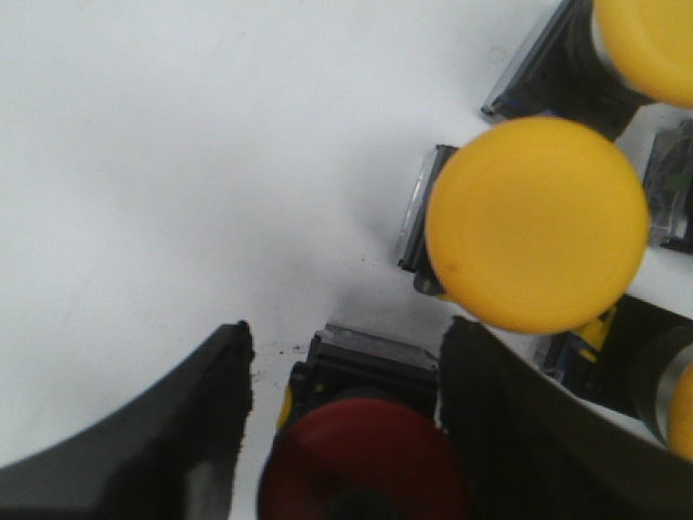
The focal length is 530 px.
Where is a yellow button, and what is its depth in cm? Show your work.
Pixel: (537, 222)
Opposite edges: (433, 190), (640, 259)
Size in the image = √((640 − 433)² + (259 − 190)²) = 218 px
Actual size ≈ 3.8 cm
Depth = focal length × actual size ÷ size in the image = 530 × 3.8 ÷ 218 = 9.2 cm
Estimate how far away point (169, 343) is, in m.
0.17
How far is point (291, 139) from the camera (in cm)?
16.7
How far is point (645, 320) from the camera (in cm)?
13.3
